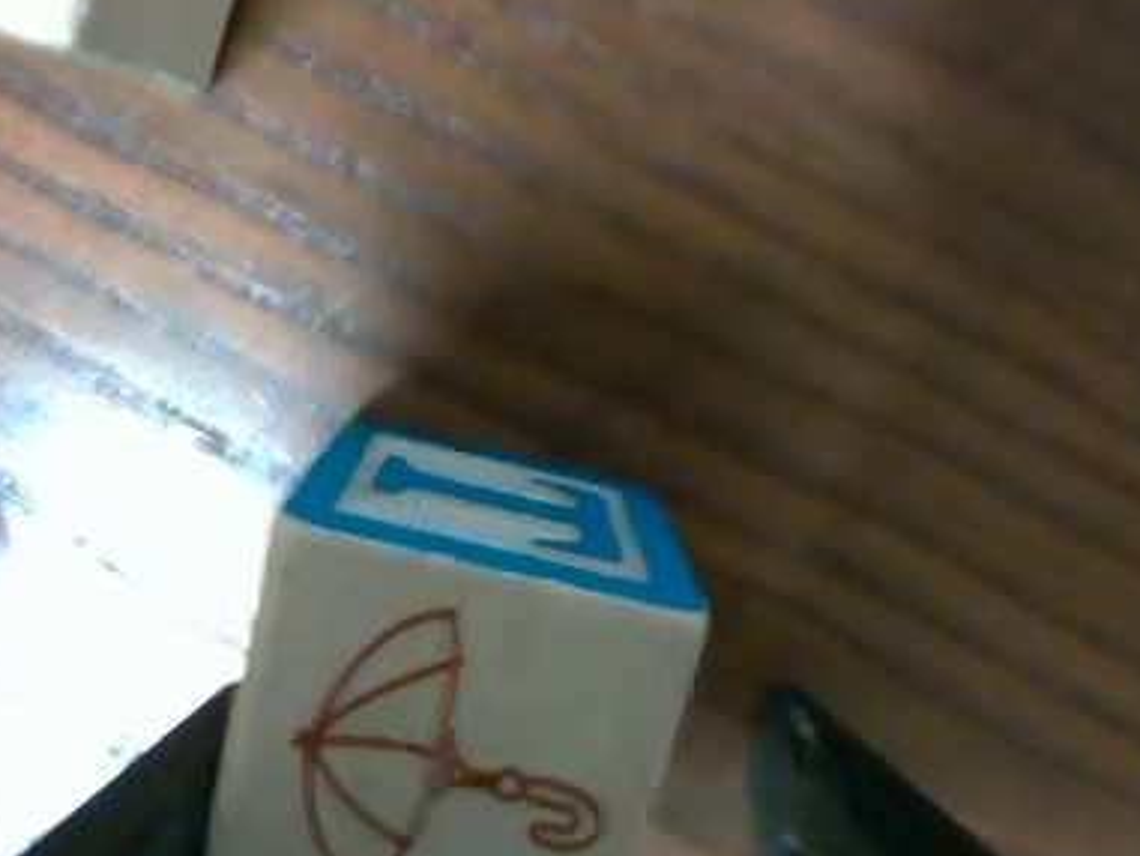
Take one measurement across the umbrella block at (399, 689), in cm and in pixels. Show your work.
Actual size ≈ 2.9 cm
Edge pixels: (252, 655), (669, 752)
Apparent size = sqrt((669 - 252)^2 + (752 - 655)^2) = 428 px
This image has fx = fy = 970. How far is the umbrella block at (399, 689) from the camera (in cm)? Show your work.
Depth = focal length * actual size / apparent size = 970 * 2.9 / 428 = 6.6 cm
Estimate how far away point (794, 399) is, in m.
0.090
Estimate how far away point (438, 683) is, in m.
0.065
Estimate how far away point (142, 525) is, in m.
0.094
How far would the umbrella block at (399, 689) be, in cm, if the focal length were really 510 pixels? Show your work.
Depth = focal length * actual size / apparent size = 510 * 2.9 / 428 = 3.5 cm
